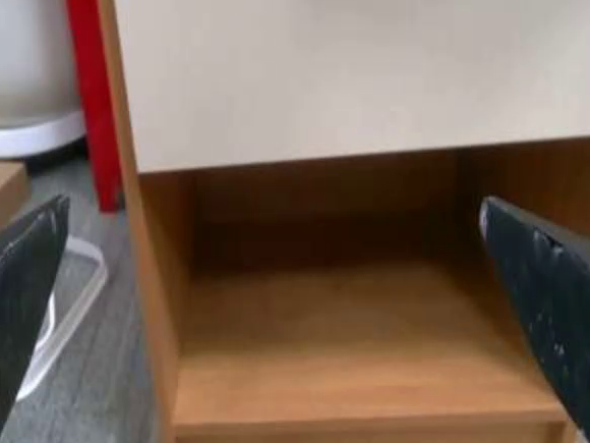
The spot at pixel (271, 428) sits 48.2 cm from the camera.
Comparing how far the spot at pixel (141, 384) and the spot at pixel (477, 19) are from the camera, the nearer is the spot at pixel (477, 19).
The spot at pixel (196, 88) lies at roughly 33.4 cm from the camera.
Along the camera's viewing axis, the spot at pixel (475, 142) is 36.2 cm out.
